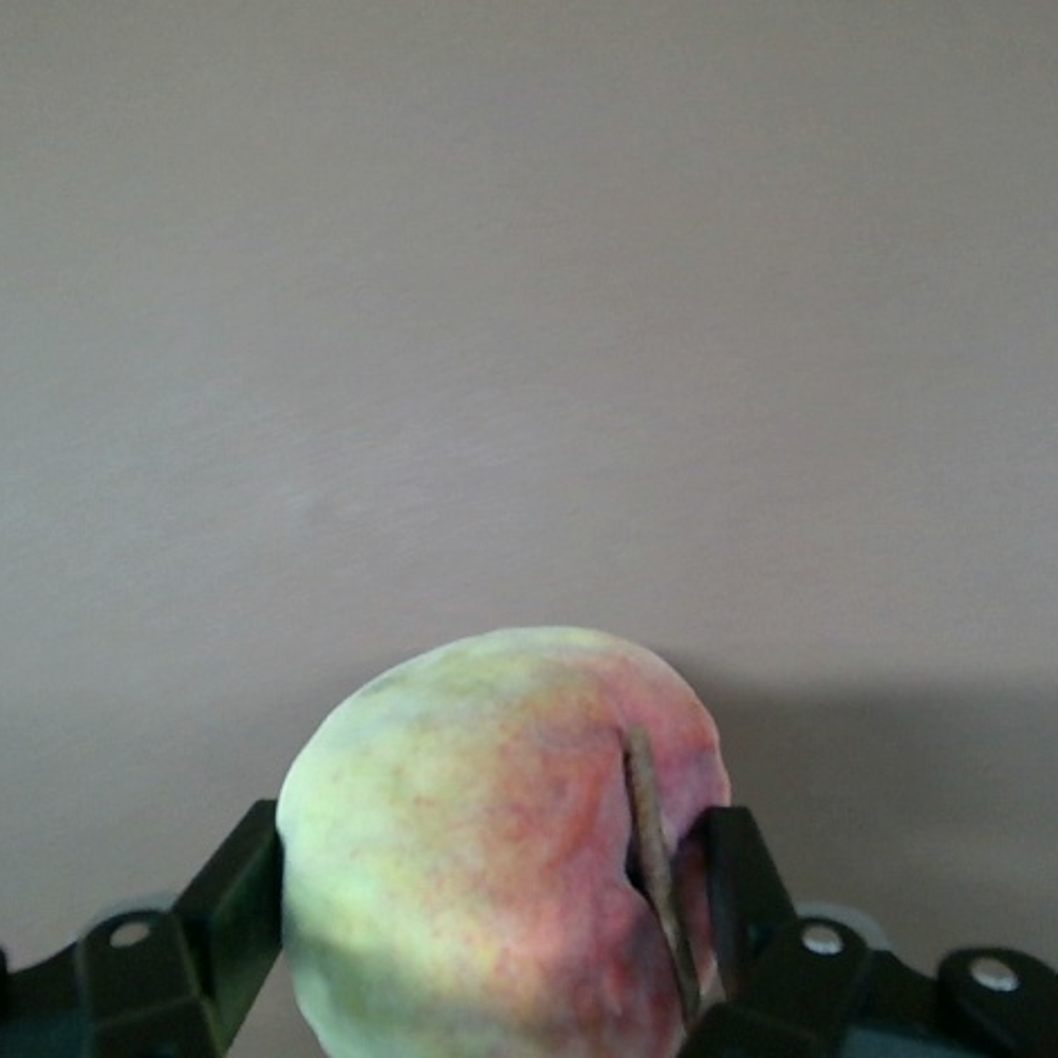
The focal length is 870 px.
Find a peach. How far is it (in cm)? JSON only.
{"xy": [467, 917], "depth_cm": 11.2}
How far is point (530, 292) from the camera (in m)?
0.20
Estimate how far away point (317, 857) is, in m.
0.12
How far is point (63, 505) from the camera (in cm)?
20.4
